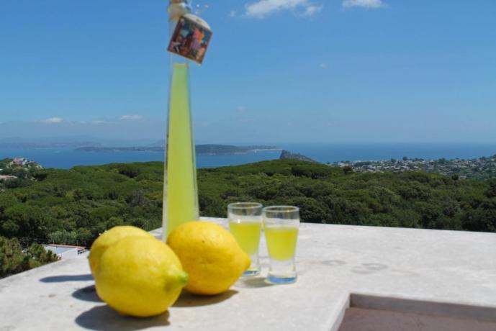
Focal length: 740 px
Prompt: What's the shot glass at x=281, y=242's width?
Response: roughly 3.3 centimetres

Prompt: From this photo, how wide is the lemon at x=140, y=276?
Response: roughly 7.7 centimetres

Prompt: Any idea how wide the second shot glass at x=247, y=231 is?
Response: roughly 3.4 centimetres

Prompt: real length of the second shot glass at x=247, y=231?
Response: roughly 8.5 centimetres

